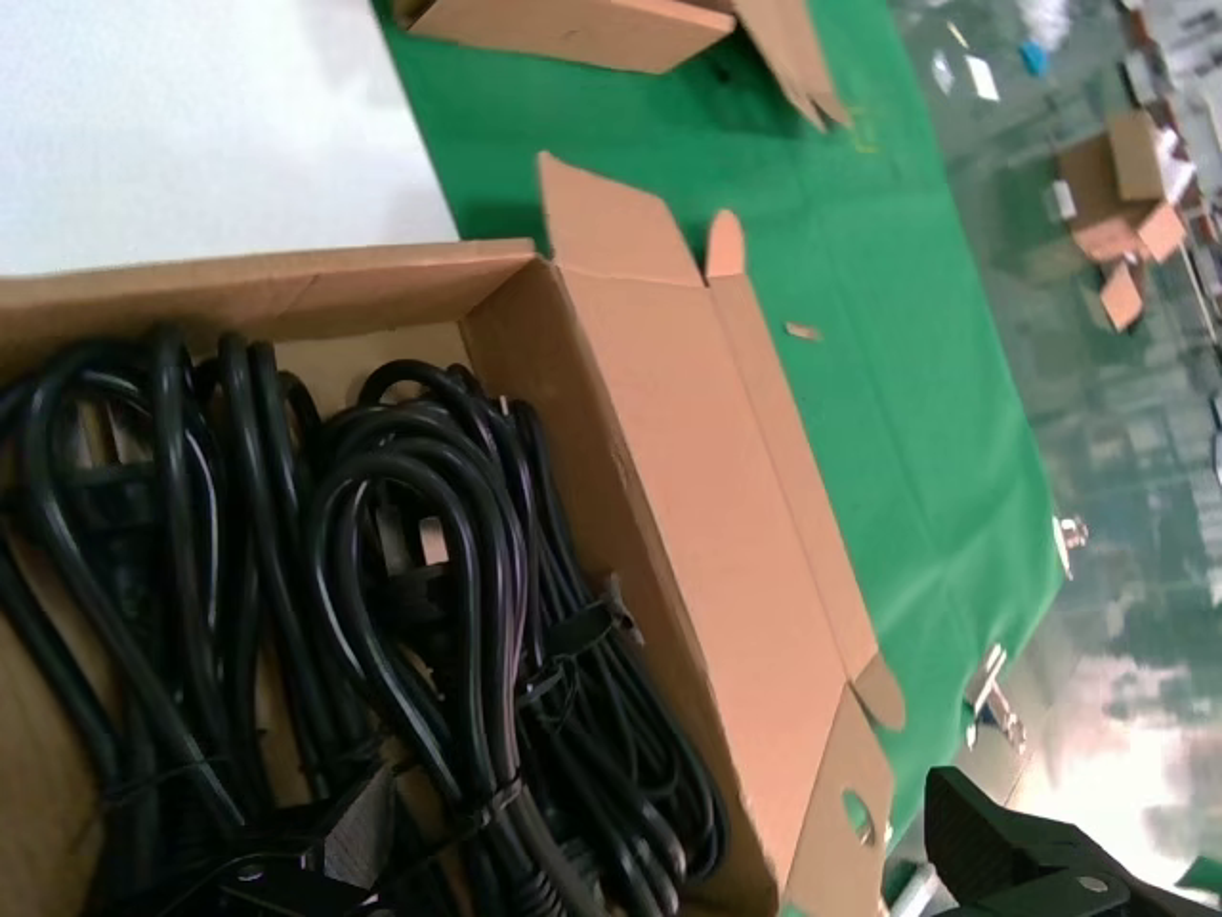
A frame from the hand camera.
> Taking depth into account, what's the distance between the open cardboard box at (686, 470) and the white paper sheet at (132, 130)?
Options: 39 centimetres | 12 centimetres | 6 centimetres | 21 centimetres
21 centimetres
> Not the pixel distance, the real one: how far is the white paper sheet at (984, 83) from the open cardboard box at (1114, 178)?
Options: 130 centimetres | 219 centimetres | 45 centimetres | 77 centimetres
77 centimetres
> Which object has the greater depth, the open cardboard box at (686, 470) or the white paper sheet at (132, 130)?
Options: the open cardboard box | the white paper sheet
the open cardboard box
